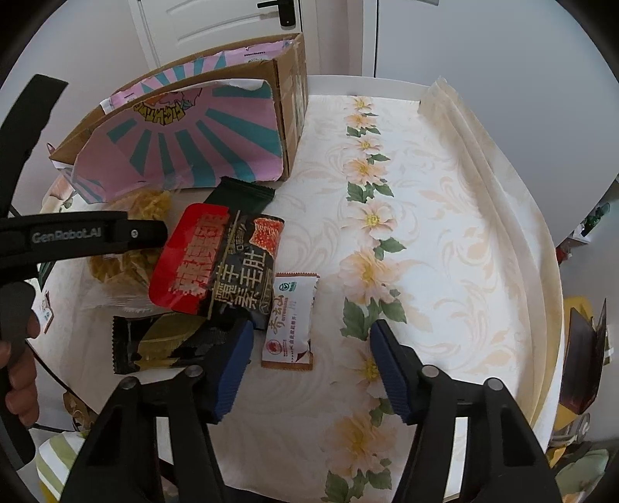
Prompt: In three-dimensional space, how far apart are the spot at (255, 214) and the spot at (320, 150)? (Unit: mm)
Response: 105

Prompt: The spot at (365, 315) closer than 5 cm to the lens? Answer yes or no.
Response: No.

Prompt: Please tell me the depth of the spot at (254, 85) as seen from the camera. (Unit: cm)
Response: 10.9

